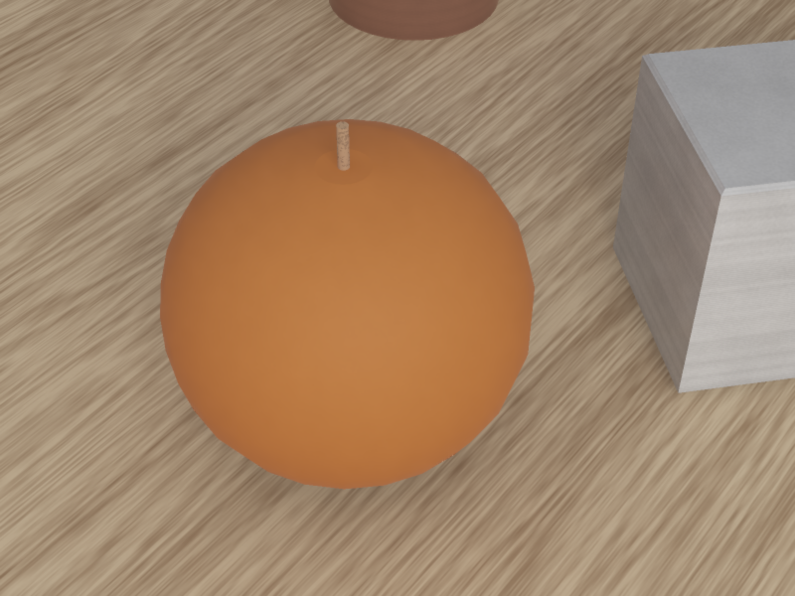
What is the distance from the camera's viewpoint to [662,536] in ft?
0.961

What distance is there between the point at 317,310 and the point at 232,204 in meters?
0.031

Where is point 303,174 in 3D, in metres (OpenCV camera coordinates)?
(-0.019, -0.025, 0.266)

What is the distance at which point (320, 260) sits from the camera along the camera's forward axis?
0.254m

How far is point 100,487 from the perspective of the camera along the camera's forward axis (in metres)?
0.303

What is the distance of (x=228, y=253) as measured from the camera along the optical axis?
0.261 metres

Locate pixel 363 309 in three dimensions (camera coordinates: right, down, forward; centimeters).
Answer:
(-0.7, 0.2, 25.3)

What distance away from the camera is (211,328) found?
261 mm

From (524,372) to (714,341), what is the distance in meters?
0.047

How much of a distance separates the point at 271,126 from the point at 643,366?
5.63 inches

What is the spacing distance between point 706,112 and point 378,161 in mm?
83

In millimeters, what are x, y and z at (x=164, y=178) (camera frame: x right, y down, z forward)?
(-68, -35, 386)

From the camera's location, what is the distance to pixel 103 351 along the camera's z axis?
0.335 m

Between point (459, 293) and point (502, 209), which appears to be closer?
point (459, 293)

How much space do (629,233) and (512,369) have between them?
3.35 inches

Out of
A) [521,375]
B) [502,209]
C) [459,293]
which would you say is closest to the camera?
[459,293]

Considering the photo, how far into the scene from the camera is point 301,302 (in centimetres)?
25.3

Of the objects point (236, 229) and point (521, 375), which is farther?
point (521, 375)

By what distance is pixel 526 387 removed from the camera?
32.6 centimetres

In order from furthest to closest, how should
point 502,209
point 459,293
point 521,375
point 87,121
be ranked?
point 87,121, point 521,375, point 502,209, point 459,293

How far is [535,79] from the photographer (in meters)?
0.424

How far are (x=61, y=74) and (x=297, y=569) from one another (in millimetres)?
210

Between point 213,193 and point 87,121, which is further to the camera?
point 87,121
